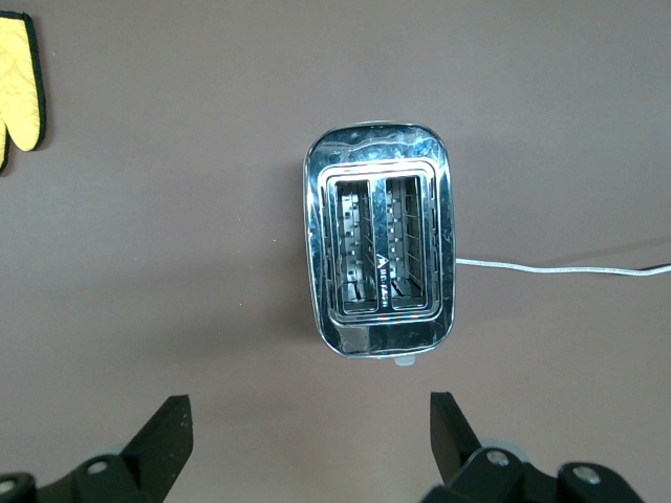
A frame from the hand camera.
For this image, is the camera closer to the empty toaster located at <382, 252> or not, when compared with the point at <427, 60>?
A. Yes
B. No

A. Yes

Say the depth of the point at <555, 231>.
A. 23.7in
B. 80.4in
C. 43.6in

A. 23.7in

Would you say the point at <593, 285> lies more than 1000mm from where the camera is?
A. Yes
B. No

B. No

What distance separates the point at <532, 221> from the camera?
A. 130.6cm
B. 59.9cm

B. 59.9cm

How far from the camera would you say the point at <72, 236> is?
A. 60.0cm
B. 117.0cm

A. 60.0cm

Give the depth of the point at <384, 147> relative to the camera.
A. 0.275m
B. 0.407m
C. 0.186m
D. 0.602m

B. 0.407m

